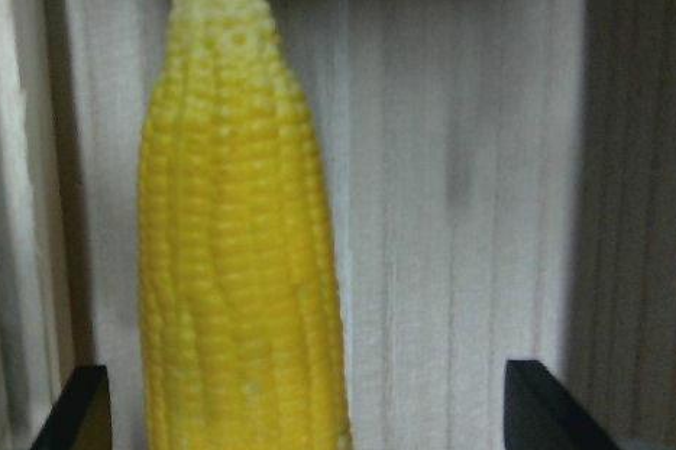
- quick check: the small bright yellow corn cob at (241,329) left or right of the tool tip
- Confirmed: left.
